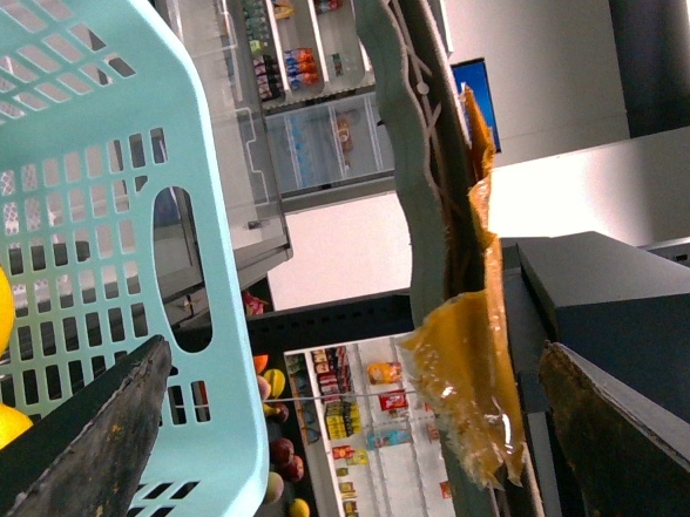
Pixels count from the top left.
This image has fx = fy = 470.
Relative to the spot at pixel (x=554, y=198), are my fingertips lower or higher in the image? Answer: Lower
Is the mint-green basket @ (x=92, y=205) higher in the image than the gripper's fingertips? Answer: Yes
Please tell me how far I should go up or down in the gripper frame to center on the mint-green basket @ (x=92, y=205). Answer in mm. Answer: Down: 56 millimetres
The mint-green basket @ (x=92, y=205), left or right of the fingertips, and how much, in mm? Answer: Left: 156 millimetres
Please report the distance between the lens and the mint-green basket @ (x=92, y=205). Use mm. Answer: Approx. 310 millimetres
